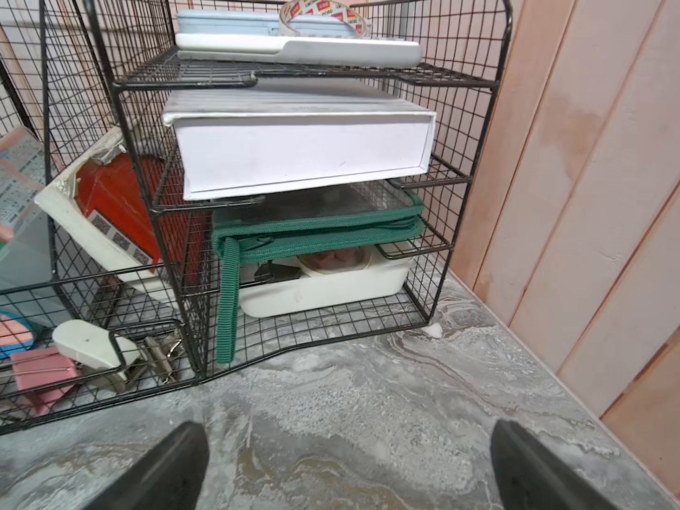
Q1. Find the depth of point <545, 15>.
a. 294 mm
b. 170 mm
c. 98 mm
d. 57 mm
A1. a

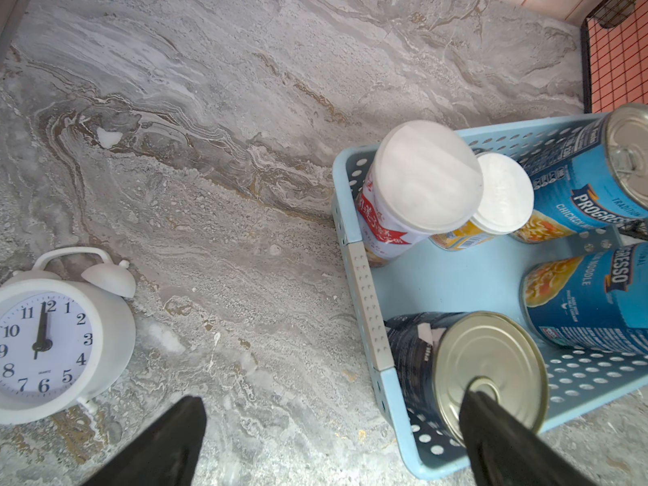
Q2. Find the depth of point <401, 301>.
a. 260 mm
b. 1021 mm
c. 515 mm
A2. a

